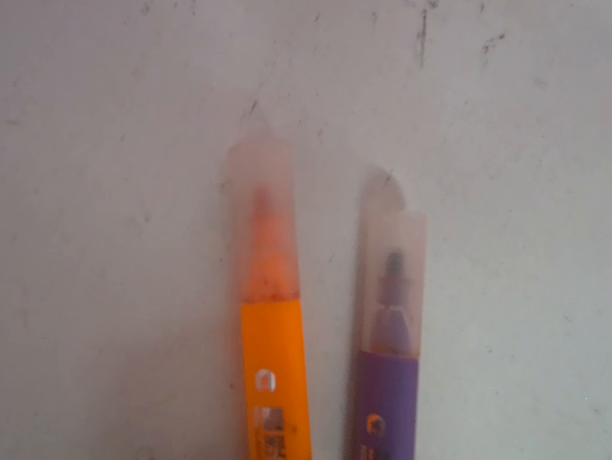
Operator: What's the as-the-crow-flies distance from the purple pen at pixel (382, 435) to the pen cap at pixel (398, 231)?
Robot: About 5.3 centimeters.
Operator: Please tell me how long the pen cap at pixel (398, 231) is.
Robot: Roughly 3.9 centimeters at its longest.
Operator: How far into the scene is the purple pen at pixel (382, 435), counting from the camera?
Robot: The camera is 10.5 centimeters from the purple pen at pixel (382, 435).
